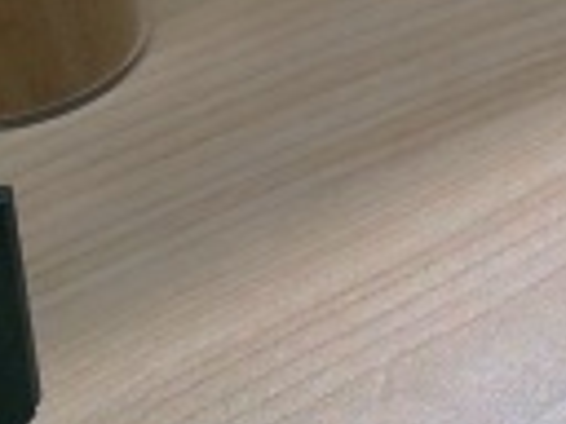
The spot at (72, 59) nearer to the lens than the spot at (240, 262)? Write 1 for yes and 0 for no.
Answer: 0
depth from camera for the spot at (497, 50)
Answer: Around 16.5 centimetres.
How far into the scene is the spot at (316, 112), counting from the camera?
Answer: Around 15.8 centimetres.
